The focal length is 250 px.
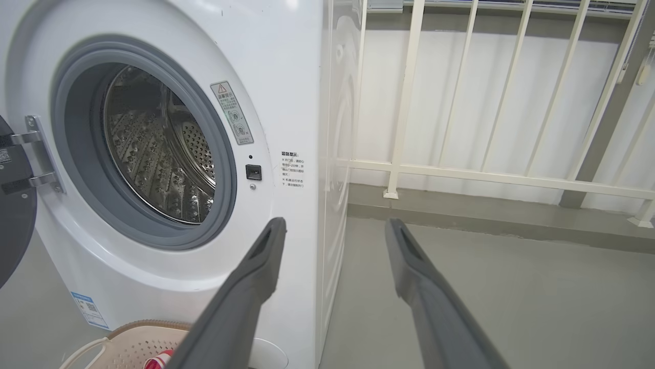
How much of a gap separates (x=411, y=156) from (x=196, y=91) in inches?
44.84

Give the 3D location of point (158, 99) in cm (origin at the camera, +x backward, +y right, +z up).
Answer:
(-68.5, -46.3, 29.2)

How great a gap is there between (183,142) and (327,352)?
719mm

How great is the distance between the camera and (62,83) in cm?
35.5

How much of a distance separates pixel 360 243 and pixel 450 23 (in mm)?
1007

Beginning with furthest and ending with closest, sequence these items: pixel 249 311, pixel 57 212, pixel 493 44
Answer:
pixel 493 44
pixel 57 212
pixel 249 311

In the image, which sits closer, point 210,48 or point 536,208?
point 210,48

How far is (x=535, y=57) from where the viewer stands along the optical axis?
1031mm

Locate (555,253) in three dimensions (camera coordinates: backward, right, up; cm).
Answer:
(-99.4, 93.8, -19.6)

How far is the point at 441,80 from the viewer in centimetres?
112.9

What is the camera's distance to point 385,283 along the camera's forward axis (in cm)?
82.4

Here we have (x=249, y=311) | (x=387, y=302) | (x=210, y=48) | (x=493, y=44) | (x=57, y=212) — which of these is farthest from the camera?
(x=493, y=44)

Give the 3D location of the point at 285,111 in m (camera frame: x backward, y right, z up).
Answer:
(-0.297, -0.048, 0.110)

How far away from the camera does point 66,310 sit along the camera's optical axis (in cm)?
68.2

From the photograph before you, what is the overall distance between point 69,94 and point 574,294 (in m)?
1.36

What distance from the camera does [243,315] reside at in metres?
0.07

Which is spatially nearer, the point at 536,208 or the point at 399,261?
the point at 399,261

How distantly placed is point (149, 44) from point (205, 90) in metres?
0.09

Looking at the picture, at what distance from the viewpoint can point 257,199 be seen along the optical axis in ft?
1.23

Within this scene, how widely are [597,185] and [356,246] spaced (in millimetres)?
1160

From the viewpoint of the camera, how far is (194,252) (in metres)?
0.45

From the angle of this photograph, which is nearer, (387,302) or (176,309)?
(176,309)

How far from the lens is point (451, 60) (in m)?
1.09
